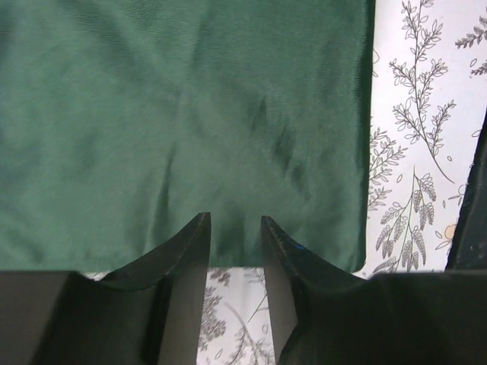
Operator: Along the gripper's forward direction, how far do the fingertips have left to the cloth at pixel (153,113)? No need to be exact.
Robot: approx. 7 centimetres
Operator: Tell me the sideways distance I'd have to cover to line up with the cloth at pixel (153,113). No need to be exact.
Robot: left by 5 centimetres
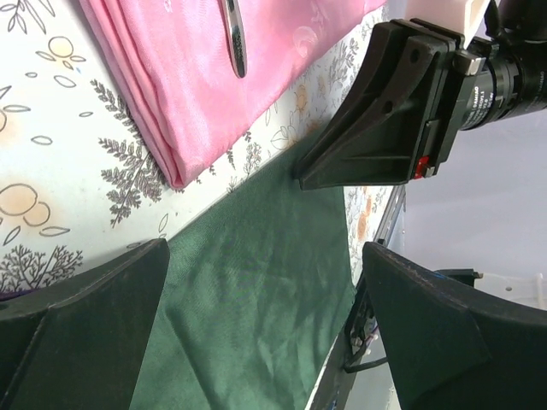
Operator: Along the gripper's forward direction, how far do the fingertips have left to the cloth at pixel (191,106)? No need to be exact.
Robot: approx. 5 centimetres
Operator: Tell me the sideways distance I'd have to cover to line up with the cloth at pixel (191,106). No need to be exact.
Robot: left by 3 centimetres
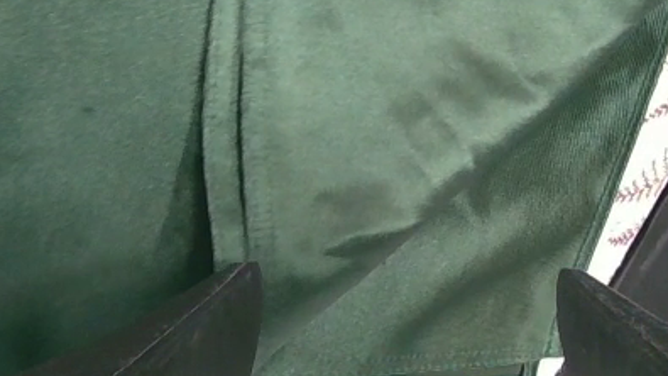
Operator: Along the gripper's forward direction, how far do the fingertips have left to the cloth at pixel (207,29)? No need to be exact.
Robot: approx. 4 centimetres
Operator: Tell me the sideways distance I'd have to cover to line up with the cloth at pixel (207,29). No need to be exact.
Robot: left by 5 centimetres
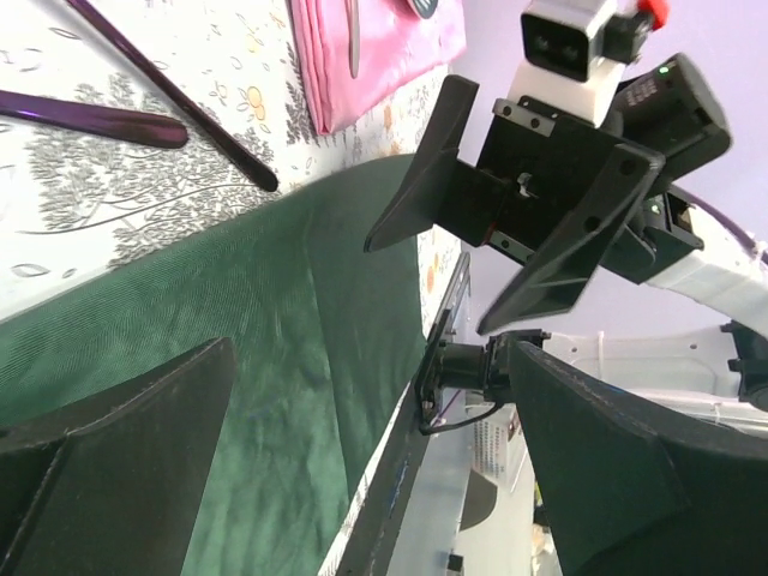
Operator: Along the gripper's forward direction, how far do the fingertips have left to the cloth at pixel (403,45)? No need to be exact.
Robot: approx. 34 centimetres
